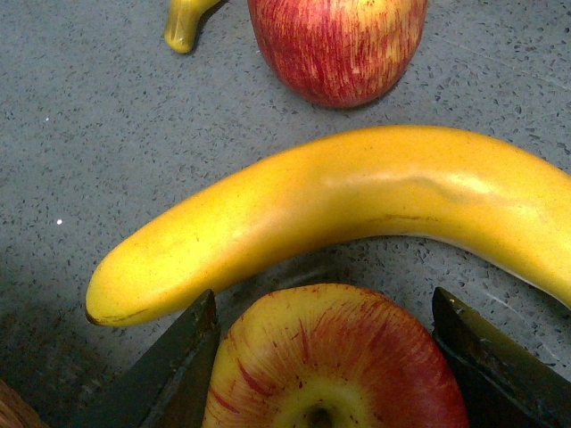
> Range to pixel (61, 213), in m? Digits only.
0.186
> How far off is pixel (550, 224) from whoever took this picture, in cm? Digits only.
10.3
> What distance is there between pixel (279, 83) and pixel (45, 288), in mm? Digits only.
156
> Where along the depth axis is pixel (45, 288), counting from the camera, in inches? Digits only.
6.8
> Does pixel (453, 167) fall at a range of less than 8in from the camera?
Yes
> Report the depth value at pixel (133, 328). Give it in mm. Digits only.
157
